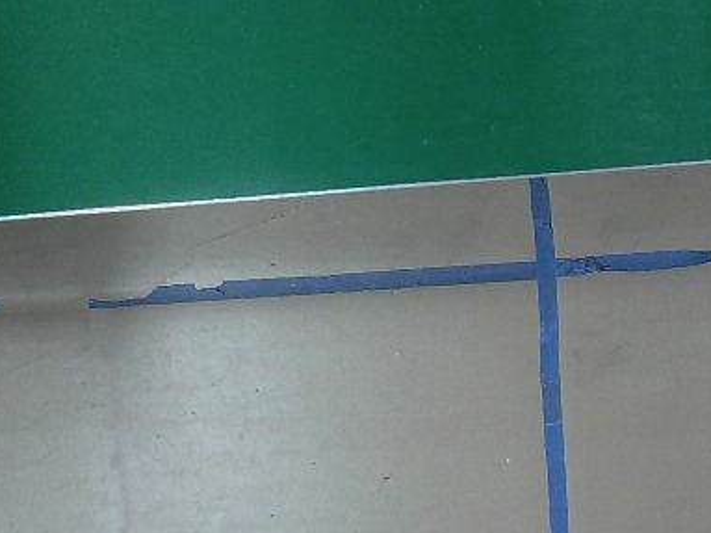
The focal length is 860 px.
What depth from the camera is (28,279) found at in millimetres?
491

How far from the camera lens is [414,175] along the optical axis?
0.39m

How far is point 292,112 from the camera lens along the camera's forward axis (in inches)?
15.48

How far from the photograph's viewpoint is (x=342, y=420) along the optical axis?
0.47 m

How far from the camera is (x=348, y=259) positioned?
1.534ft

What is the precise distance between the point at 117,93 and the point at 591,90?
0.694 feet

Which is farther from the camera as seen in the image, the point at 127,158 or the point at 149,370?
the point at 149,370

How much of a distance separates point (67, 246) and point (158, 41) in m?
0.14

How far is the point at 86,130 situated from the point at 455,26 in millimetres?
173

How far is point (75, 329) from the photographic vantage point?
48.9 cm

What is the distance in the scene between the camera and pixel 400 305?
466mm

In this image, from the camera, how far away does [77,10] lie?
0.40 meters

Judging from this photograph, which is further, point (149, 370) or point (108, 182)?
point (149, 370)

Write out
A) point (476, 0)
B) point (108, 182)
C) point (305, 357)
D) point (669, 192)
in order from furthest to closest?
point (305, 357) → point (669, 192) → point (108, 182) → point (476, 0)

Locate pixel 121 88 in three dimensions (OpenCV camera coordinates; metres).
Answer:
(-0.104, -0.080, 0.403)

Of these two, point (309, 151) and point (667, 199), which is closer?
point (309, 151)

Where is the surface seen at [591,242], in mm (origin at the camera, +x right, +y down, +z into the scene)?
(125, -13, 450)

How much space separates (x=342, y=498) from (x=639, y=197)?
9.05 inches

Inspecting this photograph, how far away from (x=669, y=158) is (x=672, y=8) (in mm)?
65

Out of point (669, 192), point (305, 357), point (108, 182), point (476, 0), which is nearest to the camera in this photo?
point (476, 0)

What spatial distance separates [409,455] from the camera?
47.1 centimetres

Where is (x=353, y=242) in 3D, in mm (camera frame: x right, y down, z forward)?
(-1, -13, 467)

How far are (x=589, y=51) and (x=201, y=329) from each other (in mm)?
250
